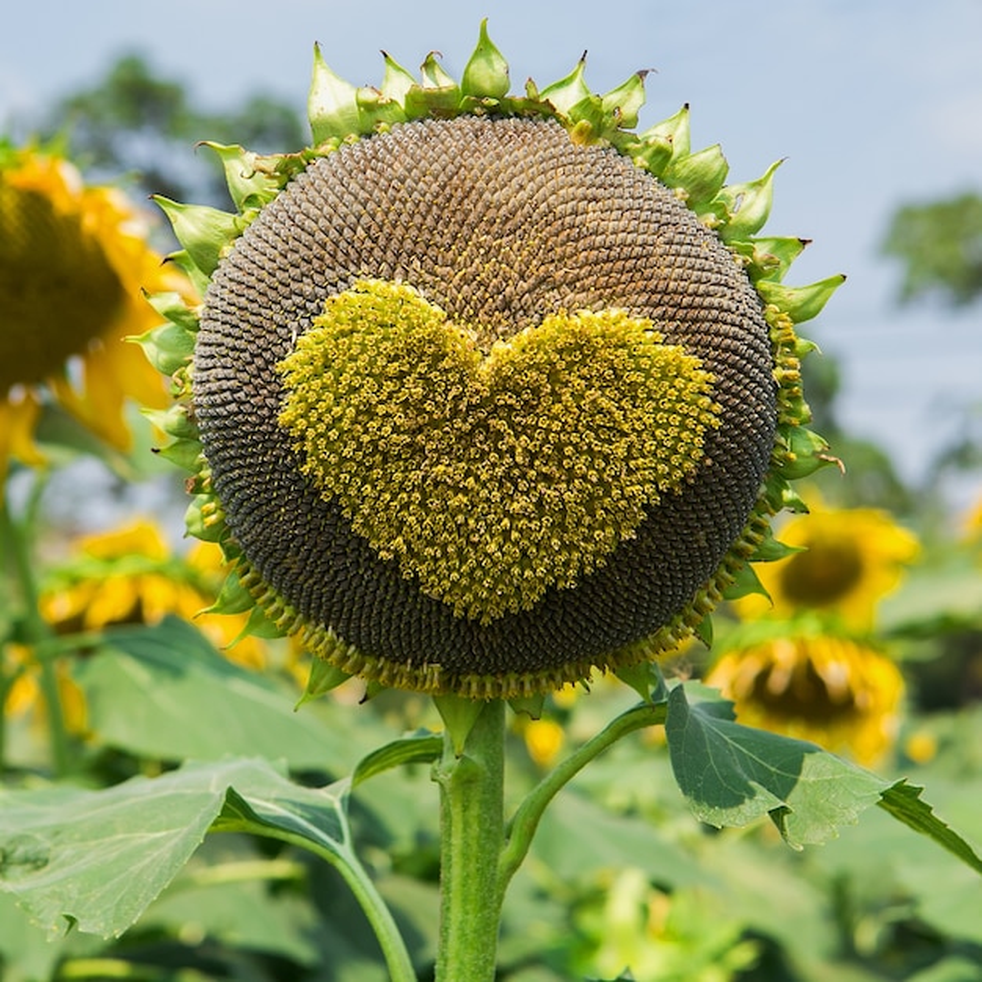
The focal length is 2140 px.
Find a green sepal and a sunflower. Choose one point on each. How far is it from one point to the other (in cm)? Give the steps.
Green sepal: at (331, 104), depth: about 73.0 cm
Sunflower: at (487, 378), depth: about 67.0 cm
Gap in the image plane: about 11.0 cm
Depth gap = 73.0 - 67.0 = 6.0 cm
Distance = sqrt(gap in the image plane^2 + depth gap^2) = sqrt(11.0^2 + 6.0^2) = 12.5 cm
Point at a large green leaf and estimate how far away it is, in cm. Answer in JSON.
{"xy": [203, 703], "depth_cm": 114.1}
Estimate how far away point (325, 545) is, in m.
0.700
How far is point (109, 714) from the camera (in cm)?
116.9
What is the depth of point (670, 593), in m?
0.712
